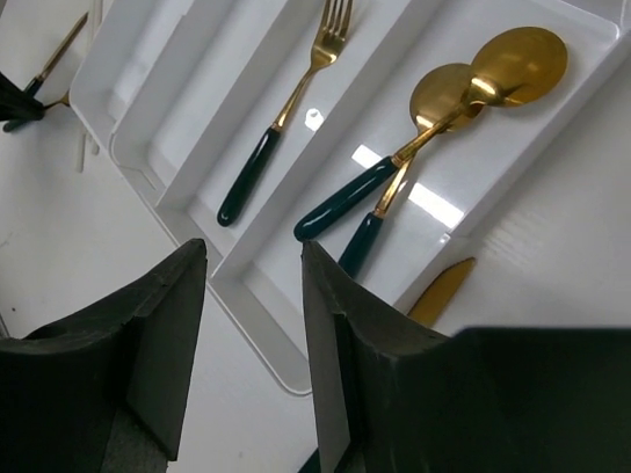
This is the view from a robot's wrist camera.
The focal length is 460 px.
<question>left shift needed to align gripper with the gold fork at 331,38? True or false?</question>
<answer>false</answer>
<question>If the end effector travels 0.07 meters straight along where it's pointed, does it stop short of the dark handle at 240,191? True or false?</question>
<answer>true</answer>
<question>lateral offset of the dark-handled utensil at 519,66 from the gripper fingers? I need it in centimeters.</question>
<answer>right: 13 centimeters</answer>
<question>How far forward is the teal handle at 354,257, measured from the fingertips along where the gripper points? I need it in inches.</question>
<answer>about 3 inches</answer>
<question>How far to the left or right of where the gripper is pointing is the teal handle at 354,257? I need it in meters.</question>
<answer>right: 0.06 meters</answer>
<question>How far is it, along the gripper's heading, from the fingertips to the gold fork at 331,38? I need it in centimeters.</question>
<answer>about 20 centimeters</answer>
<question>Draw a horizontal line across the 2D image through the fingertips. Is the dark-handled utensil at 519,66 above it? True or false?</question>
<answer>true</answer>
